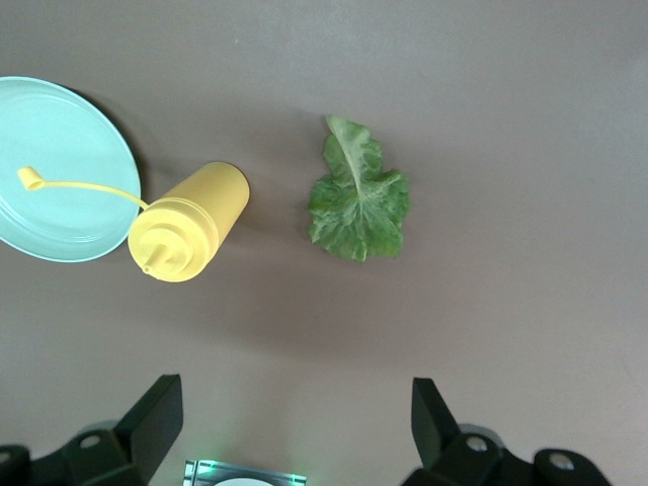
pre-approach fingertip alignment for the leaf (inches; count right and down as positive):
[1.9, -2.8]
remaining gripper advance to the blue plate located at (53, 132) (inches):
10.6
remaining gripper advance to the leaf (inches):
11.0
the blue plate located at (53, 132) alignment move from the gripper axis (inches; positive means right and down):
[-10.9, -5.9]
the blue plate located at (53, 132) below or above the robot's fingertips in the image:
above
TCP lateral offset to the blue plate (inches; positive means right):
-10.9
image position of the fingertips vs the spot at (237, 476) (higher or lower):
higher
